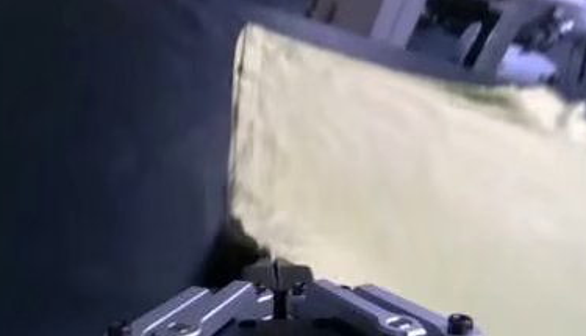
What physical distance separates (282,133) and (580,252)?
0.277 metres

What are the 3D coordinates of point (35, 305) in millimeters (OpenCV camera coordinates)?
(-134, 71, 258)

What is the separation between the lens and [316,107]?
520 mm

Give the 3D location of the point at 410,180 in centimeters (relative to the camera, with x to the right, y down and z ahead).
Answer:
(10.4, 1.1, 46.8)

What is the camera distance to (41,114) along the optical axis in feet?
1.235

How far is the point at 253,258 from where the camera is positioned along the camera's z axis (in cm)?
33.6

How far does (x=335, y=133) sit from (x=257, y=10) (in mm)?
275

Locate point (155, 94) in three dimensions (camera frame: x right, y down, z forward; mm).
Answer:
(-123, -66, 449)

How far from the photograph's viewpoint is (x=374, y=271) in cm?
35.9

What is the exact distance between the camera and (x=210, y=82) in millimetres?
496

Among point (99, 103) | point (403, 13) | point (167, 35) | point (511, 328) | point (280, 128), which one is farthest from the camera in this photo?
point (403, 13)

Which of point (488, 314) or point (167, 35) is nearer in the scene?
point (488, 314)

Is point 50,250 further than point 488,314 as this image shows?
No

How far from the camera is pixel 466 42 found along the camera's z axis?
313.2cm

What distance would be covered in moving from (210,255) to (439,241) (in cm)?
18.8

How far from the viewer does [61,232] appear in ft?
0.983

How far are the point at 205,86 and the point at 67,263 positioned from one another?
24.6cm

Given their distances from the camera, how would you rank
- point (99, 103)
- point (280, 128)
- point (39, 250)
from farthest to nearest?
point (280, 128) > point (99, 103) > point (39, 250)

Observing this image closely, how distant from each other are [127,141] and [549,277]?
1.133ft

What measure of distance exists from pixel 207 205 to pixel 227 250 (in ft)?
0.138

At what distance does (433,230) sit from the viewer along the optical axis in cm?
42.0

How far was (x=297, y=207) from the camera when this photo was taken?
38.9 cm

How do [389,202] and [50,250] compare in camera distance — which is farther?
[389,202]
